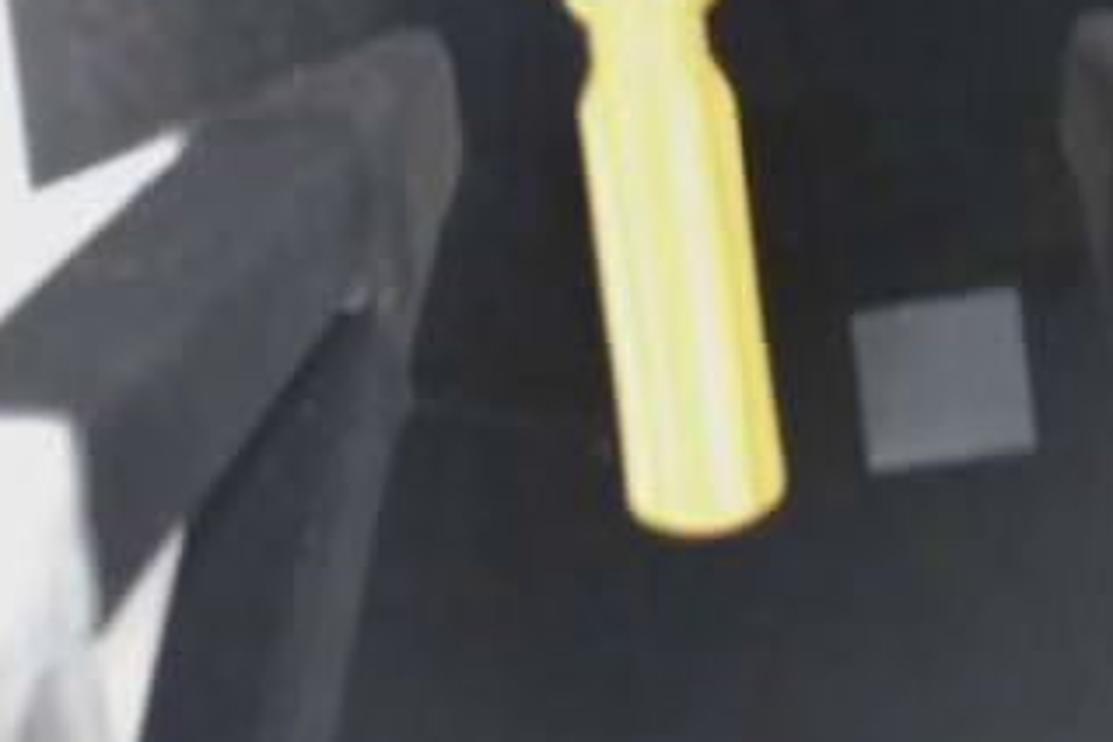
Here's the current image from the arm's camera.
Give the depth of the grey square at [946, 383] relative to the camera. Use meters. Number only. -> 0.271
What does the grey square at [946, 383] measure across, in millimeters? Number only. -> 21
